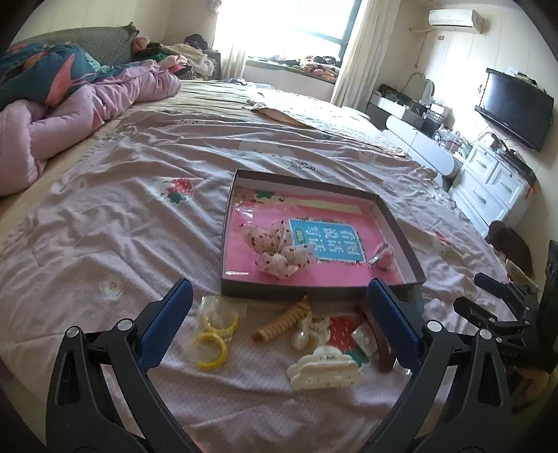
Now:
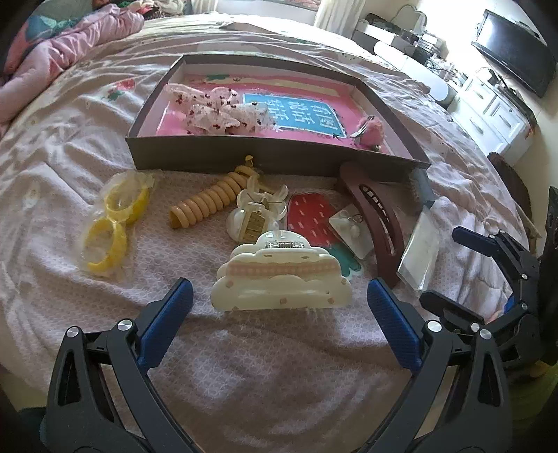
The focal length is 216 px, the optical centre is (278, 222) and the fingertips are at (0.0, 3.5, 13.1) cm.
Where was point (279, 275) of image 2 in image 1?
[326, 372]
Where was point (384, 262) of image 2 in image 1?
[384, 358]
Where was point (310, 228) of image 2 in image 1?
[339, 339]
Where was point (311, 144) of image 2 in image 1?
[343, 287]
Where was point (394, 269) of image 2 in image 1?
[389, 361]
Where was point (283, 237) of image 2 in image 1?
[328, 351]
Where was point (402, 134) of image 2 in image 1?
[408, 253]
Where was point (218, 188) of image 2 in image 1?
[286, 317]
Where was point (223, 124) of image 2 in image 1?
[289, 273]
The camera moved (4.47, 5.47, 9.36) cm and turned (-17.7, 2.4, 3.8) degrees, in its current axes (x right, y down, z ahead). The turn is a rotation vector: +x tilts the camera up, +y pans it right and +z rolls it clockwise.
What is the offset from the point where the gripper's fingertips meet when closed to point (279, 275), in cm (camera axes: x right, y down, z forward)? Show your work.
Same point in image 1: (326, 372)
Lens distortion: too large to triangulate
Depth ≈ 10.3 cm
Right of the camera = (x - centre x) · depth / focal length = (279 - 278) · 10.3 / 216 = 0.0 cm
Down from the camera = (y - centre y) · depth / focal length = (275 - 222) · 10.3 / 216 = 2.5 cm
Offset = (right, down, depth) - fingertips = (0.0, 2.5, 10.3) - (0.0, 3.5, 13.1) = (0.0, -1.0, -2.8) cm
Is that point where the fingertips would close? maybe
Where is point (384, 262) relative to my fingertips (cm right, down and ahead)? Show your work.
Same point in image 1: (384, 358)
Lens distortion: too large to triangulate
Depth ≈ 13.7 cm
Right of the camera ≈ 7.5 cm
Down from the camera ≈ 2.8 cm
Offset = (right, down, depth) - fingertips = (7.5, 2.8, 13.7) - (0.0, 3.5, 13.1) = (7.5, -0.7, 0.6) cm
Is that point where the fingertips would close? no
